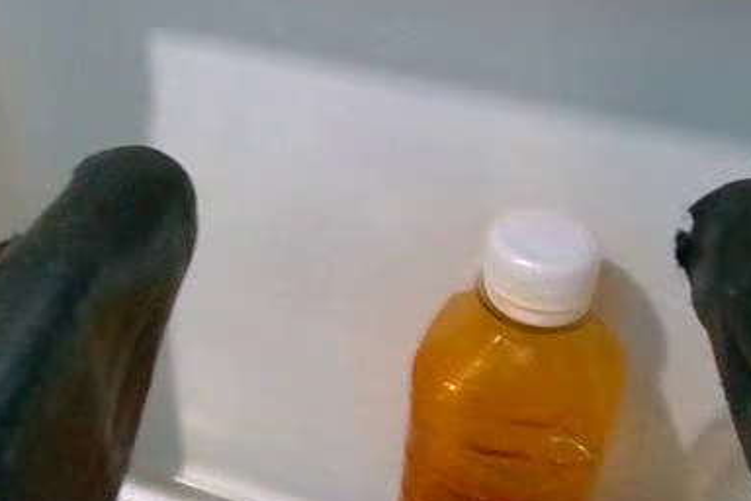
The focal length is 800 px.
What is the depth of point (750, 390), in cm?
8.7
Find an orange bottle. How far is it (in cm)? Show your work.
Pixel: (517, 374)
Endpoints: (413, 373), (608, 432)
Apparent span = √((608 - 413)² + (432 - 373)²) = 204 px
Physical span ≈ 5.7 cm
Depth = focal length × physical span / apparent span = 800 × 5.7 / 204 = 22.4 cm
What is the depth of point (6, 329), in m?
0.06
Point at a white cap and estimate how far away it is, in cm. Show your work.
Pixel: (544, 257)
Endpoints: (525, 324), (553, 212)
Apparent span = √((553 - 525)² + (324 - 212)²) = 115 px
Physical span ≈ 3.0 cm
Depth = focal length × physical span / apparent span = 800 × 3.0 / 115 = 20.9 cm
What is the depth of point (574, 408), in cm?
21.5
